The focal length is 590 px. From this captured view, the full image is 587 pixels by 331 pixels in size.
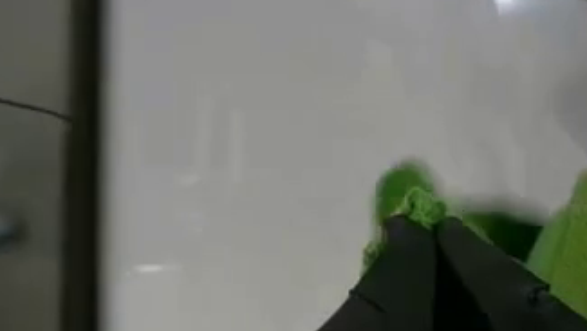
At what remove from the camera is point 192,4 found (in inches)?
21.78

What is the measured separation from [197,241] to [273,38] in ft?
0.576

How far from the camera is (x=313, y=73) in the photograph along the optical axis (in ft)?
1.500

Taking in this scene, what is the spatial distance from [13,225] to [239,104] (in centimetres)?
193.3

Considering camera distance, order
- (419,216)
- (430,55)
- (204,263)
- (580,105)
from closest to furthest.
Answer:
(419,216), (580,105), (430,55), (204,263)

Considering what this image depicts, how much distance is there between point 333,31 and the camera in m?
0.455

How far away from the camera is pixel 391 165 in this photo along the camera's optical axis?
0.403 m

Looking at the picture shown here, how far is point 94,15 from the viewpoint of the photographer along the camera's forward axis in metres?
0.625

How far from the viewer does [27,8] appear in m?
2.510

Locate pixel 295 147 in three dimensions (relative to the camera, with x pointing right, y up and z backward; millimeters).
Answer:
(3, 14, -453)

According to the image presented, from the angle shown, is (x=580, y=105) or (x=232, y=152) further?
(x=232, y=152)

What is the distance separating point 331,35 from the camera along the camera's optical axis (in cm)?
45.5

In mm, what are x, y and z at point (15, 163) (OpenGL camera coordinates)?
(-1001, 9, -2298)

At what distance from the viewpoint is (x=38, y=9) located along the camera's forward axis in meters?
2.462

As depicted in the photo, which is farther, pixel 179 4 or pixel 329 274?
pixel 179 4

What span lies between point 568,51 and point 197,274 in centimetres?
32.2

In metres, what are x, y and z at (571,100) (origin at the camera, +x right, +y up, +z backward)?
(0.171, 0.040, -0.339)

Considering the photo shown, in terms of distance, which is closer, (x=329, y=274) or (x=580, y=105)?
(x=580, y=105)

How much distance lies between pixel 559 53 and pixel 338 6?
17.8 centimetres

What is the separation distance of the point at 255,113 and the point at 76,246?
0.698ft

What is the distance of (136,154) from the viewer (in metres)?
0.552

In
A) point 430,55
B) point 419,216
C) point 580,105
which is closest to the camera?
point 419,216
